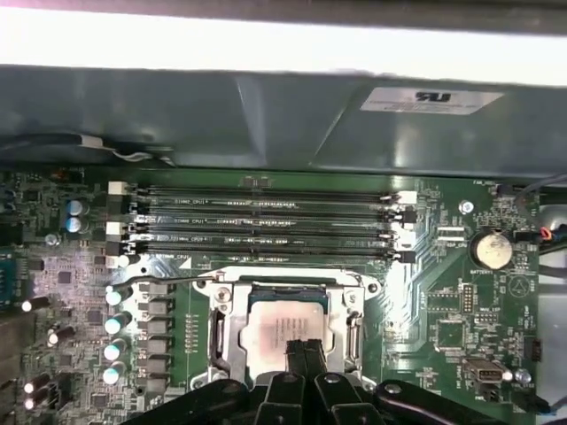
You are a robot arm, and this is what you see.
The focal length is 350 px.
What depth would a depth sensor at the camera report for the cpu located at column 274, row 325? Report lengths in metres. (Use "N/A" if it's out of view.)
0.188 m

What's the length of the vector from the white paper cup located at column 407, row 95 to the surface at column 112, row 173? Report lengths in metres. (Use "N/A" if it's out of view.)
N/A

